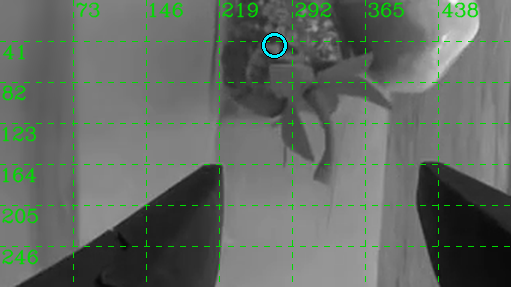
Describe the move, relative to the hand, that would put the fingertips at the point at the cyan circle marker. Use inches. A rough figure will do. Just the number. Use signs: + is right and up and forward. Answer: (0, 1, 1)
